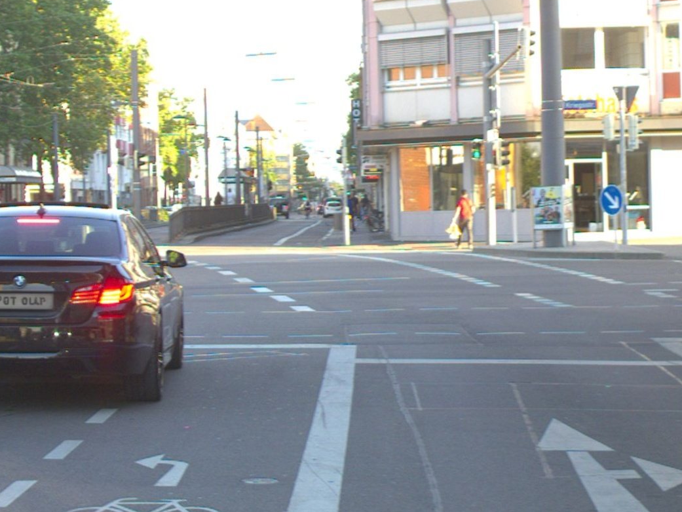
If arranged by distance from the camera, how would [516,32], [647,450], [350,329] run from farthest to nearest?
[516,32], [350,329], [647,450]

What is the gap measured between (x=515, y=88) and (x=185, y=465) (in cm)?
5414

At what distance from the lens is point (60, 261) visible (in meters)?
15.9

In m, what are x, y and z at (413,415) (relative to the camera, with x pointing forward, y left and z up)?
(16.06, -0.51, -1.13)

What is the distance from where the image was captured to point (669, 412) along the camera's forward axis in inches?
653

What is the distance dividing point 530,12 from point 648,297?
126 feet

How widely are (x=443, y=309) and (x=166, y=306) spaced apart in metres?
13.8

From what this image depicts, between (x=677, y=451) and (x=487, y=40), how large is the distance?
57765 millimetres

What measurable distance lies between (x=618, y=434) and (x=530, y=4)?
55667 millimetres

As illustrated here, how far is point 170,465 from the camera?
13305 mm

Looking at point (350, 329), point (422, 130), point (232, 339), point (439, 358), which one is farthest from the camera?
point (422, 130)

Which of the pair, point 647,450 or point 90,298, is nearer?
point 647,450

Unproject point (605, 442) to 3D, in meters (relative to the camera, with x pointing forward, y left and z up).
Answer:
(14.59, -1.72, -1.20)

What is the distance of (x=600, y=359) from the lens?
21.1m

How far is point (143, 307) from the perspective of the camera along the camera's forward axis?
15993 mm

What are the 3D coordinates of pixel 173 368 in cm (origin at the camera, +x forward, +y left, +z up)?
(1623, 121, -80)

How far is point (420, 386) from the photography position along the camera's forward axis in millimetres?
18321

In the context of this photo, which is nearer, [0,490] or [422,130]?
[0,490]

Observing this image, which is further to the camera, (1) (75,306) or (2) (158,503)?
(1) (75,306)

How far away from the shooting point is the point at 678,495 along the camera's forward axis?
1207 centimetres

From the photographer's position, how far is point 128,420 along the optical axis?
51.1ft

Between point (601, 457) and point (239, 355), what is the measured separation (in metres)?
8.00

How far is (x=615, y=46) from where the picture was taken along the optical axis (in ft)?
230
